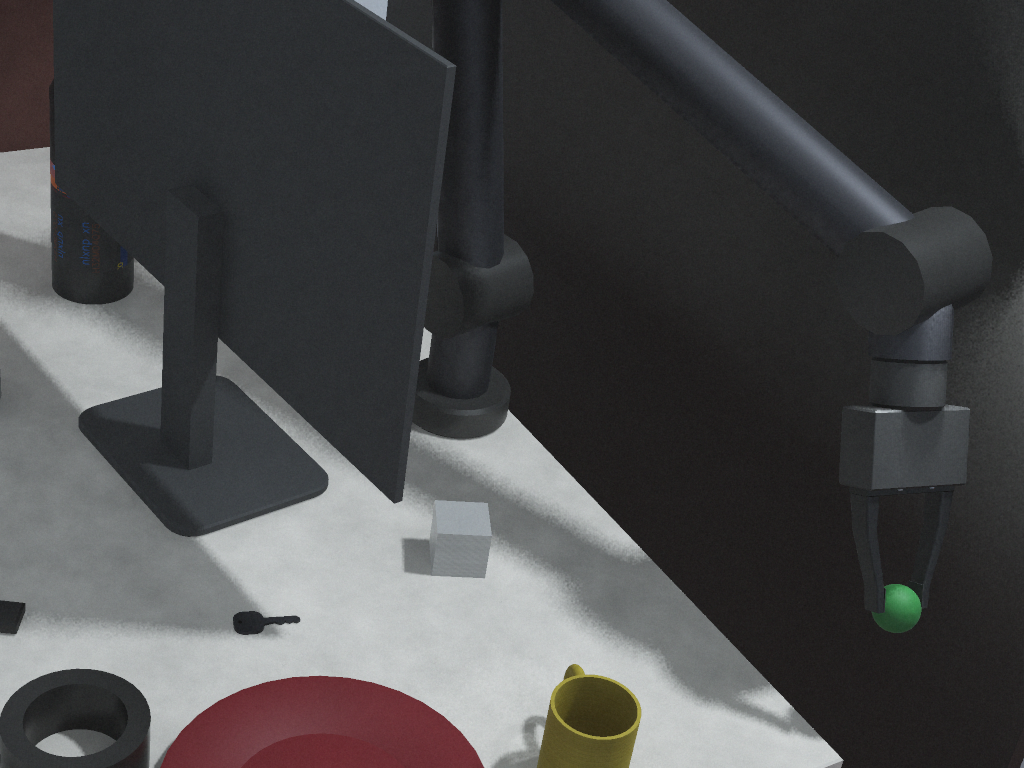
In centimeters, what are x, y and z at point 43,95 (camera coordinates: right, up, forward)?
(-58.0, 35.7, 209.0)

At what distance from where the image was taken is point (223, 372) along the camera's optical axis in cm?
175.7

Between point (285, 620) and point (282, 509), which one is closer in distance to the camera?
point (285, 620)

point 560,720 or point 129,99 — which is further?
point 129,99

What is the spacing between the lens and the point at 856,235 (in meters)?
1.34

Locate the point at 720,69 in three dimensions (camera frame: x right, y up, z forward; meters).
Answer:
(0.172, 0.259, 1.392)

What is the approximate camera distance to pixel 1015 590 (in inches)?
59.23

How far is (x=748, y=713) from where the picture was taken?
56.34 inches

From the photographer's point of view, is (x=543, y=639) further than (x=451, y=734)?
Yes

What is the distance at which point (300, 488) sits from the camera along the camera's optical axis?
159.2cm

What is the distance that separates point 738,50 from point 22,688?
0.92m

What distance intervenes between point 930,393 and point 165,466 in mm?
711

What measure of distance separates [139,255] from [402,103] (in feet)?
1.65

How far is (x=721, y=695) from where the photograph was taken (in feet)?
4.74

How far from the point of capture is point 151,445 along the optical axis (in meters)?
1.62

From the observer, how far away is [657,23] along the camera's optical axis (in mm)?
1410

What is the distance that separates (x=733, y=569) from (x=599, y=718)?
54.8 cm
